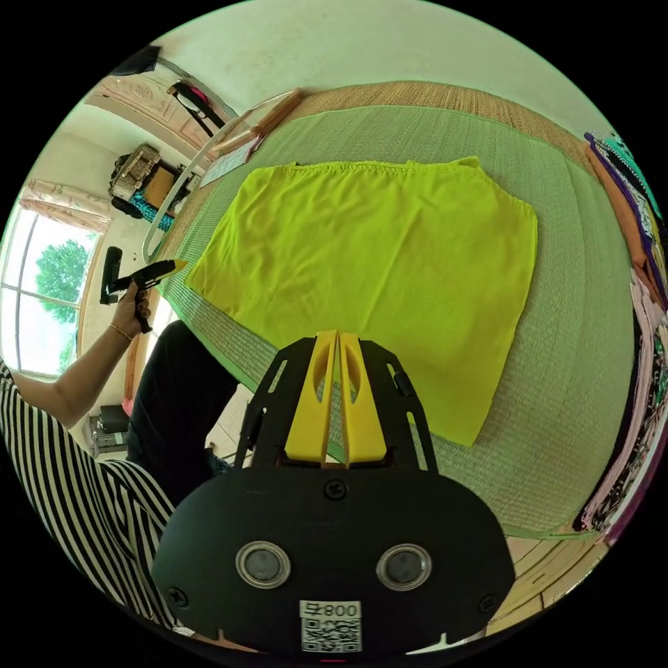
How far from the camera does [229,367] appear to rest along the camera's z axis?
1.141ft

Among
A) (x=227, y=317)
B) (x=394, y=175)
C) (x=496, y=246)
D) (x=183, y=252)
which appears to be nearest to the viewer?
(x=496, y=246)

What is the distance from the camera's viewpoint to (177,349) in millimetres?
416

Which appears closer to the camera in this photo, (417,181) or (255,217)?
(417,181)

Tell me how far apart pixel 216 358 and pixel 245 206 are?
38.5 centimetres

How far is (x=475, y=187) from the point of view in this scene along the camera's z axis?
0.21m

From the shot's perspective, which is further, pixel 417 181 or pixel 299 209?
pixel 299 209

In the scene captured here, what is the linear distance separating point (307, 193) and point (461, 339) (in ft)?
1.35

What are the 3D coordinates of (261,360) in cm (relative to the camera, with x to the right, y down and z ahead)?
(-13.1, 3.6, 32.2)

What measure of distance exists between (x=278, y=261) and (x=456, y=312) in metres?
0.32

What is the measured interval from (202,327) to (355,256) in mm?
384

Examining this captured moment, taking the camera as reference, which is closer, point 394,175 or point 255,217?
point 394,175

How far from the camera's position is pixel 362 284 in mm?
281

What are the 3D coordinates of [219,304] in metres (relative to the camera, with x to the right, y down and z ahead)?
(-0.264, -0.077, 0.389)

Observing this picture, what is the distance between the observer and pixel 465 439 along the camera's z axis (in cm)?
19.7

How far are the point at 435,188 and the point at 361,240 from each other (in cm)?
16.7

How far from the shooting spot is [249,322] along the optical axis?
34.7 cm

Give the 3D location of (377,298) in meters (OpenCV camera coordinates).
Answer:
(0.056, -0.057, 0.270)

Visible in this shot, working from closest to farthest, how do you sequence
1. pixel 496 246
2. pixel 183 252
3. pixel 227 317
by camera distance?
1. pixel 496 246
2. pixel 227 317
3. pixel 183 252

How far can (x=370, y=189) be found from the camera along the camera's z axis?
0.30 metres

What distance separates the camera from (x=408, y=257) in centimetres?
26.2

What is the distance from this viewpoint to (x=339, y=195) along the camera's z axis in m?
0.32

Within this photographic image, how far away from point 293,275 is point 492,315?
1.039ft
